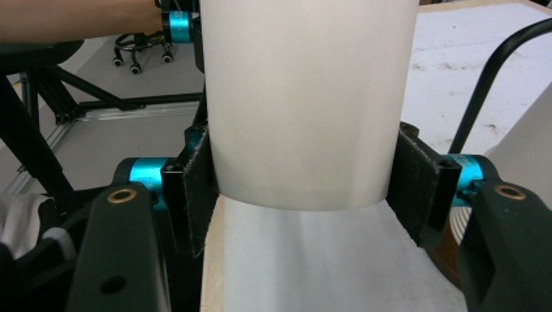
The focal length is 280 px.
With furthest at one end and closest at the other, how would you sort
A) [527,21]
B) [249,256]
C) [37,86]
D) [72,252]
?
[37,86] → [527,21] → [249,256] → [72,252]

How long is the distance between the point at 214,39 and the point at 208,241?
0.546ft

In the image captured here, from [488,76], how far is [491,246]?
4.32 inches

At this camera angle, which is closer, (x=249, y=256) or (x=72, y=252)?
(x=72, y=252)

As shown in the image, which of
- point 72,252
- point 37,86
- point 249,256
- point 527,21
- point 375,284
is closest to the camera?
point 72,252

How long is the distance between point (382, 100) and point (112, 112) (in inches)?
65.50

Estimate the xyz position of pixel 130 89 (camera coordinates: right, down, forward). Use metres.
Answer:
(-0.845, -0.388, 1.643)

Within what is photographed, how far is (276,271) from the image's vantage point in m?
0.19

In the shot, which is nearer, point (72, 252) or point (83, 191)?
point (72, 252)

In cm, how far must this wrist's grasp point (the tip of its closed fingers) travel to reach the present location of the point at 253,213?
12.1

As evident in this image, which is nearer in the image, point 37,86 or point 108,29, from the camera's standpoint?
point 108,29

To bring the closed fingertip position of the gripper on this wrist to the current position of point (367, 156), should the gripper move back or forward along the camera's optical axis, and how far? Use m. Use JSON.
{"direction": "back", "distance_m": 0.033}

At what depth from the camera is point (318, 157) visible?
75 mm

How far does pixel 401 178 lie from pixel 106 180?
4.156 ft

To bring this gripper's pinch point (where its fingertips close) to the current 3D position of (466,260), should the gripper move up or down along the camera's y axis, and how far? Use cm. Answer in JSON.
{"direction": "down", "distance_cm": 2.1}

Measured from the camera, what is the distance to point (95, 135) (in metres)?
1.35

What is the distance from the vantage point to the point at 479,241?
7.1 cm

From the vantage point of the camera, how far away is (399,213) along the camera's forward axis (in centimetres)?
9.2

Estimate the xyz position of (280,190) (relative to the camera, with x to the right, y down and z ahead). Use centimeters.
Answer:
(0.1, 1.0, 7.9)

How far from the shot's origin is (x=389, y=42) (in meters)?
0.07

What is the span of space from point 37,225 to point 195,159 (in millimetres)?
384

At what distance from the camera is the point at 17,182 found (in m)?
1.15

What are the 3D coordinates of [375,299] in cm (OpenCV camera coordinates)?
(6.1, 8.8, 17.1)

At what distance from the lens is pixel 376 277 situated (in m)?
0.18

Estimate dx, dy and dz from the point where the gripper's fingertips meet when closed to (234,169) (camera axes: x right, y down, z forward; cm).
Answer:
(-2.1, -0.2, -2.9)

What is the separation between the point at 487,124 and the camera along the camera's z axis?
273 mm
